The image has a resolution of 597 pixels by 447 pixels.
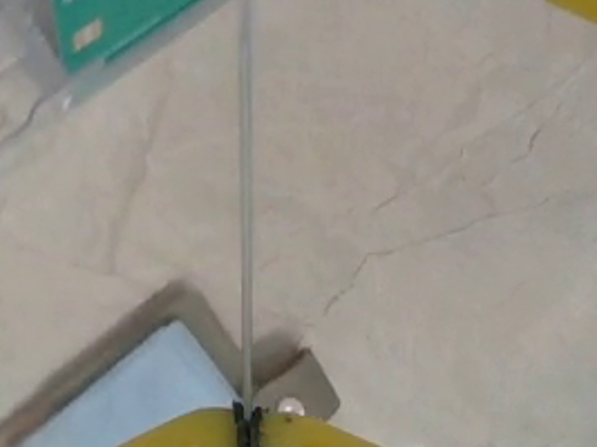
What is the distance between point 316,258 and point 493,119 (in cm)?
10.0

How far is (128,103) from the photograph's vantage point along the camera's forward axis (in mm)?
295

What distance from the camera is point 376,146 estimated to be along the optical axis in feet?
1.103

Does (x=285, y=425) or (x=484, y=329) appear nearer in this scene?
(x=285, y=425)

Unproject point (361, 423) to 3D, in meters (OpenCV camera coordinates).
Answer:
(0.022, 0.070, 0.323)

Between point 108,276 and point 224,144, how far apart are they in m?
0.062

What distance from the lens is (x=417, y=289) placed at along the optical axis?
0.338m

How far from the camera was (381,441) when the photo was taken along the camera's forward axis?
32.6 cm

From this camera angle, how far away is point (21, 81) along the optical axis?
280 millimetres

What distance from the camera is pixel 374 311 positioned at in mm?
329

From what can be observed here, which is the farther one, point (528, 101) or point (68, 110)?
point (528, 101)

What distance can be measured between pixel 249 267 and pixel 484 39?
14.2 cm

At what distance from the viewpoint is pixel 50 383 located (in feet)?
0.908

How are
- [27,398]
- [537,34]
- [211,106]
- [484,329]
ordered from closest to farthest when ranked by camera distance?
1. [27,398]
2. [211,106]
3. [484,329]
4. [537,34]

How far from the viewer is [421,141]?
34.5 cm

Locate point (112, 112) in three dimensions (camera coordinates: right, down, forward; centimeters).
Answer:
(-6.3, -3.8, 29.2)

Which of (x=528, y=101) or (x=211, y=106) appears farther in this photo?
(x=528, y=101)

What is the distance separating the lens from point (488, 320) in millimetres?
351

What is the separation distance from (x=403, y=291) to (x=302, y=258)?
0.043m

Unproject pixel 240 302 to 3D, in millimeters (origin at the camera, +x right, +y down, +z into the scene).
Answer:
(-20, 27, 307)

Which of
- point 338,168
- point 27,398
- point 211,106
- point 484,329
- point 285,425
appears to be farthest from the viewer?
point 484,329

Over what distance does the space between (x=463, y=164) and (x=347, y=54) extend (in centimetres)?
6.5

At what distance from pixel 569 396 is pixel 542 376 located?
0.051ft
